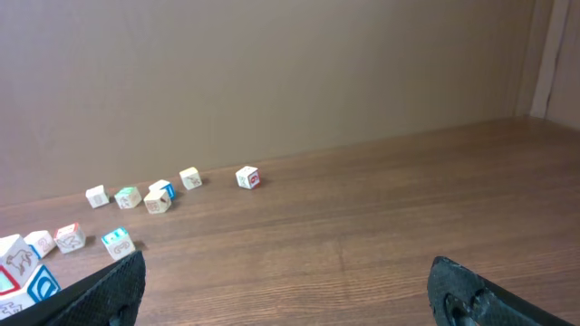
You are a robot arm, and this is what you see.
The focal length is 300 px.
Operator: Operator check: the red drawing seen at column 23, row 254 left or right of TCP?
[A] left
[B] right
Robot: A
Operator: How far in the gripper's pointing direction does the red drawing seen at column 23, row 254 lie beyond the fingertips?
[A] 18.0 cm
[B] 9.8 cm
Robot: B
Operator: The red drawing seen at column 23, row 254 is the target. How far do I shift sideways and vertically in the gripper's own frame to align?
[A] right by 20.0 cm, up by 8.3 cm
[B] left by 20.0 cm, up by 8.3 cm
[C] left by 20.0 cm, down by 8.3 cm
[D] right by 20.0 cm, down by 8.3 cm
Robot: C
